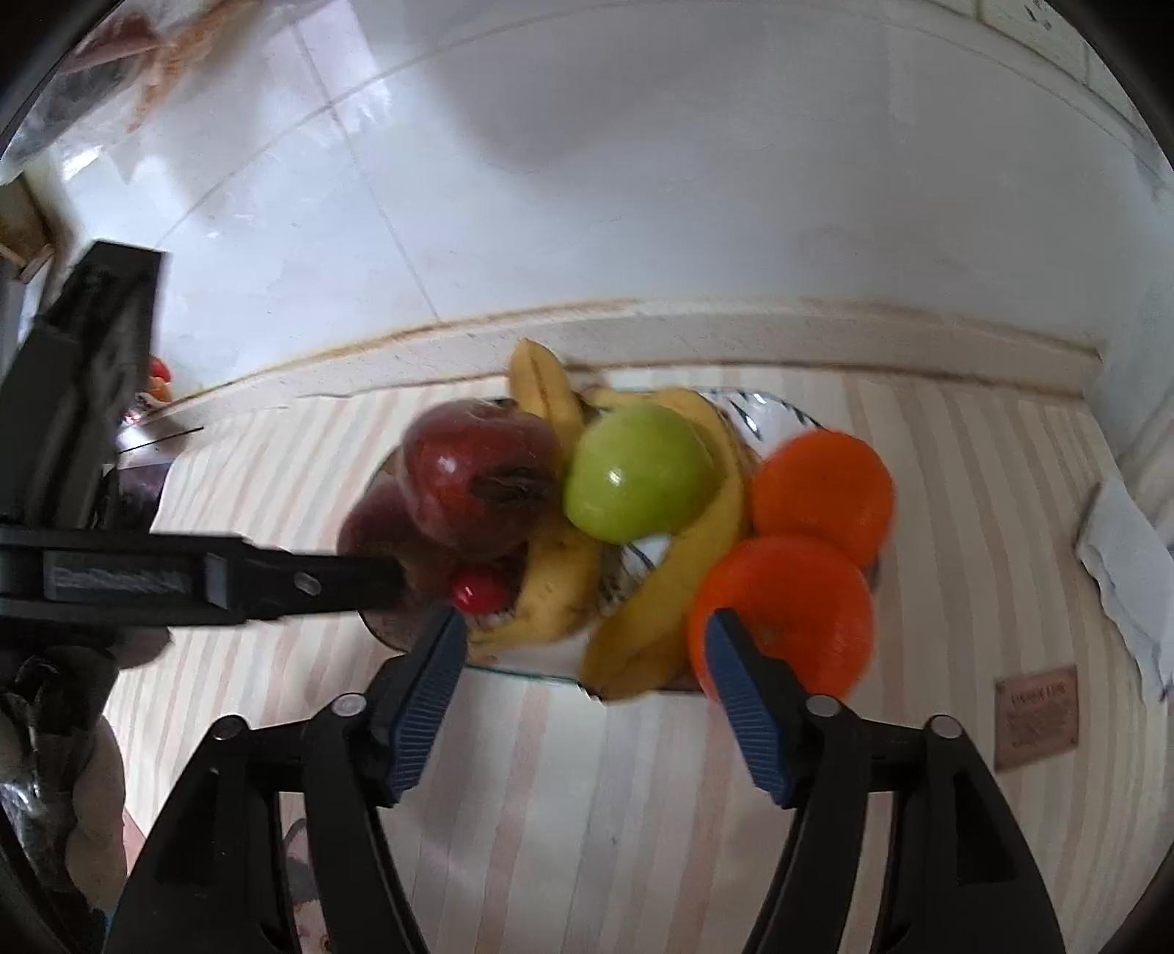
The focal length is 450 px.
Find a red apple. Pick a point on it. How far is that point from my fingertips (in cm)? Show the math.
Where the fingertips would meet: at (589, 621), depth ≈ 12.9 cm
Red apple: at (478, 465), depth ≈ 14.7 cm
Ahead = object depth - fingertip depth = 14.7 - 12.9 = 1.8 cm
Right of the fingertips ≈ -3.6 cm
Down from the fingertips ≈ -4.7 cm
Straight-line distance = sqrt(ahead^2 + right^2 + down^2) = sqrt(1.8^2 + (-3.6)^2 + (-4.7)^2) = 6.2 cm
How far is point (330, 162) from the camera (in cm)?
18.9
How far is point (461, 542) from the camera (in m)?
0.16
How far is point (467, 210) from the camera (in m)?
0.23
